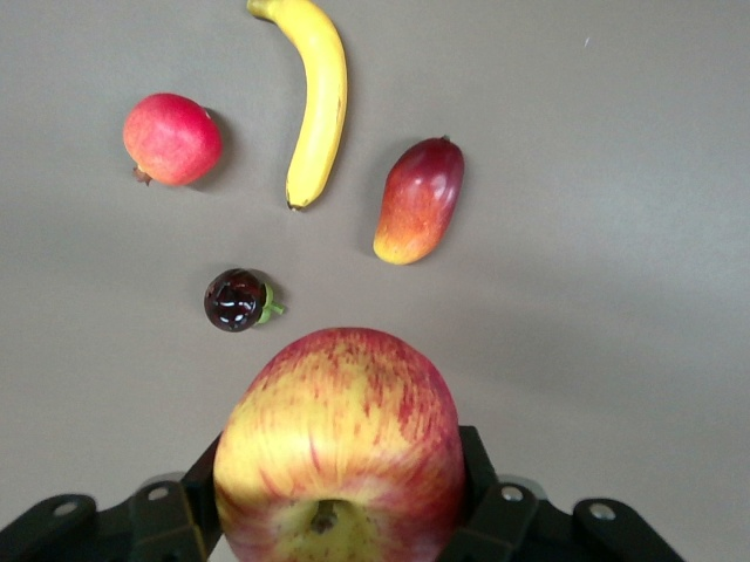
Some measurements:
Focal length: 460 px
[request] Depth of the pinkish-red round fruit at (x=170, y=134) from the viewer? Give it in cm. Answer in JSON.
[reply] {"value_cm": 38.2}
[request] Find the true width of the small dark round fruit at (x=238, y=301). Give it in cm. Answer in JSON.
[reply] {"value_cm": 6.2}
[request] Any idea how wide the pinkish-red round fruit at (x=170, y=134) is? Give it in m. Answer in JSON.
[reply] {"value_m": 0.080}
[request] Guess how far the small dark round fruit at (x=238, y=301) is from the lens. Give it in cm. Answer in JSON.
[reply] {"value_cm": 42.8}
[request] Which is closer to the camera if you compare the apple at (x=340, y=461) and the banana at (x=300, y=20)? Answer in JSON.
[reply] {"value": "apple"}
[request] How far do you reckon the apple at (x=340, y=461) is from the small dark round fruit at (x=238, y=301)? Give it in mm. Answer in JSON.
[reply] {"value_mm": 348}
